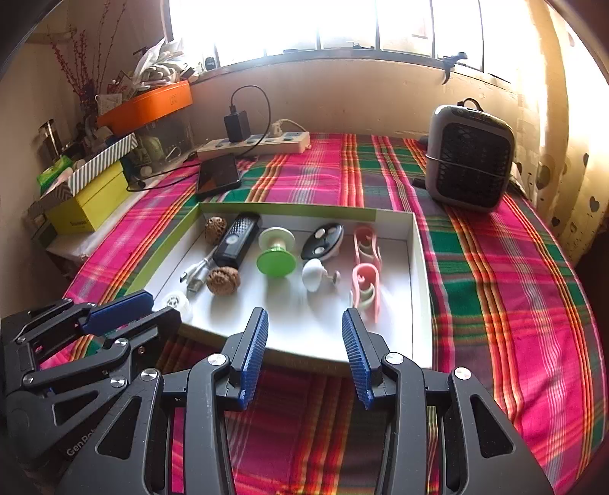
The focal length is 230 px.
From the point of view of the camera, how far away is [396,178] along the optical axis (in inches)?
12.92

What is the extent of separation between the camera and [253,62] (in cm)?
43.7

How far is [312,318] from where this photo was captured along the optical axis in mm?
178

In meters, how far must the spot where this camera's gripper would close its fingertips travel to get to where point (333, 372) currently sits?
0.04

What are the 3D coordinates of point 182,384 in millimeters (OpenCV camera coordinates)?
(-44, 47, 68)

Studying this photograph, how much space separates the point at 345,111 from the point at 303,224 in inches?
16.48

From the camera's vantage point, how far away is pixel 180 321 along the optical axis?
5.17 inches

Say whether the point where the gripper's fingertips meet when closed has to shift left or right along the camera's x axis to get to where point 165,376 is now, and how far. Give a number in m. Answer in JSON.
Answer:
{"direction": "left", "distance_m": 0.053}

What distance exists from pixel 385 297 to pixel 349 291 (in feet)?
0.10

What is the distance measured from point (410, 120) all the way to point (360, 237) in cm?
45.1

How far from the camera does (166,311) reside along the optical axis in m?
0.12

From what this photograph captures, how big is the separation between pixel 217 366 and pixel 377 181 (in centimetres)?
31.8

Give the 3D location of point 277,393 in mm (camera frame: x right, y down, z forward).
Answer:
(-17, 93, 139)

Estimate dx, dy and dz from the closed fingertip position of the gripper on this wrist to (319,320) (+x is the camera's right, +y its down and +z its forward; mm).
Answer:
(12, 13, 46)

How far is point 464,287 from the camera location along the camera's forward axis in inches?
6.96

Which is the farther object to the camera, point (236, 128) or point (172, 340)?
point (236, 128)

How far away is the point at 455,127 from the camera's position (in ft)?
0.64

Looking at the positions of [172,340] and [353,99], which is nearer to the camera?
[172,340]

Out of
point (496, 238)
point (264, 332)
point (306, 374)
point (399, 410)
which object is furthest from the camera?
point (496, 238)

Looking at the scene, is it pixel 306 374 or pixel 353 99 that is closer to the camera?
pixel 306 374

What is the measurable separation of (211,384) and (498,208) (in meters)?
0.40

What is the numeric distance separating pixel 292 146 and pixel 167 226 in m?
0.27

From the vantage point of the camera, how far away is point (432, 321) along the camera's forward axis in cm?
16.0

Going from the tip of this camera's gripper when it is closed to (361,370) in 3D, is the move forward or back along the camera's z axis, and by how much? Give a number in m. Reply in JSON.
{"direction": "back", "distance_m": 0.051}

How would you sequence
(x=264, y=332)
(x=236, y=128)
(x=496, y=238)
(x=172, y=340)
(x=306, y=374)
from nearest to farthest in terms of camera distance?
(x=264, y=332) → (x=306, y=374) → (x=172, y=340) → (x=496, y=238) → (x=236, y=128)

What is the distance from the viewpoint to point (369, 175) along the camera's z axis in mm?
332

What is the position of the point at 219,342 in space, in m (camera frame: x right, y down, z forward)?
(-0.055, 0.058, 0.142)
